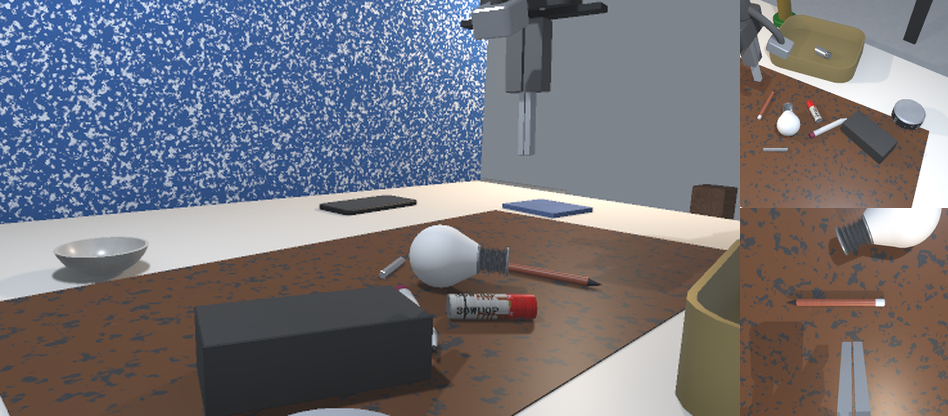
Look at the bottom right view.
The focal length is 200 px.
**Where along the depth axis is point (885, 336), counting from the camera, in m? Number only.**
0.234

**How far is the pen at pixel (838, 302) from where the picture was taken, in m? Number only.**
0.216

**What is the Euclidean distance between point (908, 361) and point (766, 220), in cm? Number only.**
21.8

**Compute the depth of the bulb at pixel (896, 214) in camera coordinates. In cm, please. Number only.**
14.4

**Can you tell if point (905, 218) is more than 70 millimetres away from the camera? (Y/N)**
Y

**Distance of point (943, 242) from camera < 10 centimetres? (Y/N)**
N

